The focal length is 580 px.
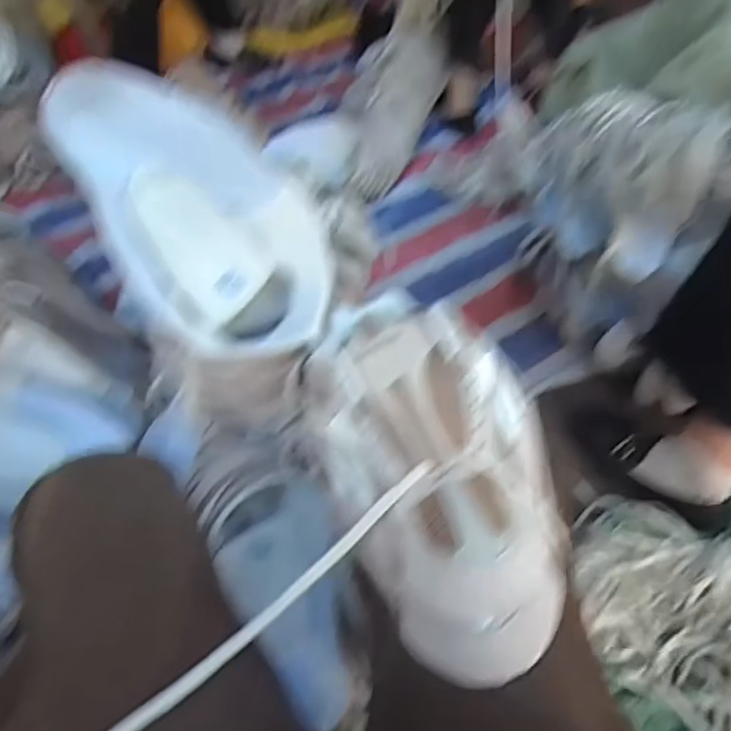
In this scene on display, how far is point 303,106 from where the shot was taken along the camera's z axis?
157.1 centimetres

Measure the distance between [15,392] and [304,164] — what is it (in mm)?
629

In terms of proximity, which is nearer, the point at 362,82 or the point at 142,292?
the point at 142,292

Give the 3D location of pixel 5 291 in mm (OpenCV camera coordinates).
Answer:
(-422, -87, 684)

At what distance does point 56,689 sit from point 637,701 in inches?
25.31

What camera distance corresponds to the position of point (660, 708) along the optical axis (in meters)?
0.697

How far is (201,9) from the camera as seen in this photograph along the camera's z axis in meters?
1.491

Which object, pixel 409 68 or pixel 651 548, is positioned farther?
pixel 409 68

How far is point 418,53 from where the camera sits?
1.273 metres

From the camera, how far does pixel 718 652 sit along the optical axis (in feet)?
2.370

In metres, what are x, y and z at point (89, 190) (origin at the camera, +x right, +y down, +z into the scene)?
(-0.190, -0.121, 0.402)

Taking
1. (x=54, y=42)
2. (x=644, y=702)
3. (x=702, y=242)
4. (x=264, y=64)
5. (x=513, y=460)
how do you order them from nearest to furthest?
(x=513, y=460) < (x=644, y=702) < (x=702, y=242) < (x=54, y=42) < (x=264, y=64)

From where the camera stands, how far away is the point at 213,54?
5.195ft

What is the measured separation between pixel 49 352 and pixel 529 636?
0.676 m

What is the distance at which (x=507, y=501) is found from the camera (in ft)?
1.224

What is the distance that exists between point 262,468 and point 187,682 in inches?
7.62

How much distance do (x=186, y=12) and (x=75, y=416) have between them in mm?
1164

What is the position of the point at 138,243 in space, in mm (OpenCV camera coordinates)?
(-172, -92, 441)

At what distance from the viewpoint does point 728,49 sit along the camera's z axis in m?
1.118

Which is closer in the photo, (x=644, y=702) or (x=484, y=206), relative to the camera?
(x=644, y=702)

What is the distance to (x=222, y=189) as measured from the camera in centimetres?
48.7

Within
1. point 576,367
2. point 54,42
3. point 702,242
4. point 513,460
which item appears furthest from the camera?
point 54,42

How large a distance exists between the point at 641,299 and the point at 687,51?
65.7cm
